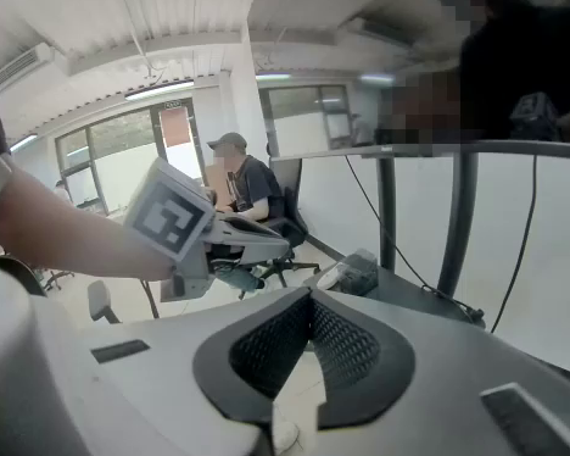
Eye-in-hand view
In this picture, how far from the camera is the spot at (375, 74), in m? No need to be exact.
It's roughly 0.21 m from the lens.
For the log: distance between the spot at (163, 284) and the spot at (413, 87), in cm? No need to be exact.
Somewhere around 43 cm.
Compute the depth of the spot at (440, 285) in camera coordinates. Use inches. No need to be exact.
Its depth is about 15 in.
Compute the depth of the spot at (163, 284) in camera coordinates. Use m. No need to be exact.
It's roughly 0.23 m from the lens.
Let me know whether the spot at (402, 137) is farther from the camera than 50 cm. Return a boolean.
False
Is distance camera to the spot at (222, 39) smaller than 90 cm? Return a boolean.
False
